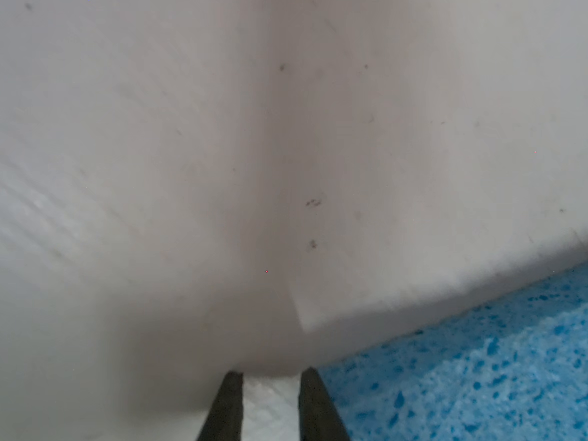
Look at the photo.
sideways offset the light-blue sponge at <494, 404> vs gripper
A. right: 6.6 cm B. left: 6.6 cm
A. right: 6.6 cm
